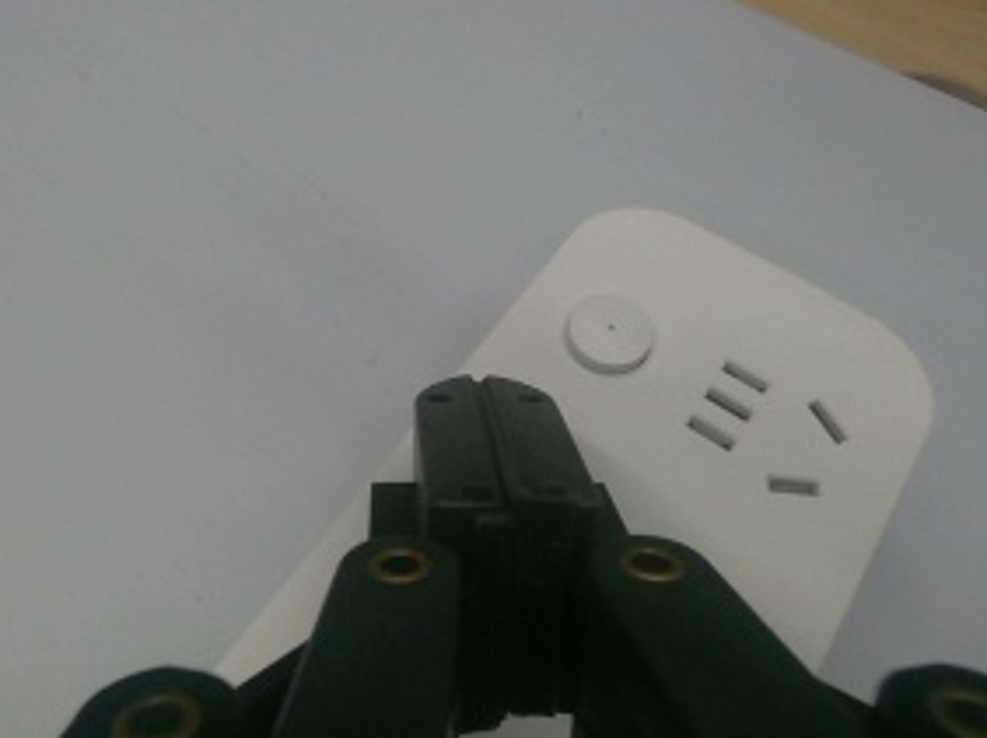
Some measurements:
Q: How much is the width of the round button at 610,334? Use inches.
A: 0.6 inches
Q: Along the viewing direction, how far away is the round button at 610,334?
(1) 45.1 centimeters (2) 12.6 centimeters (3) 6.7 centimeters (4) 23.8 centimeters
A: (2) 12.6 centimeters
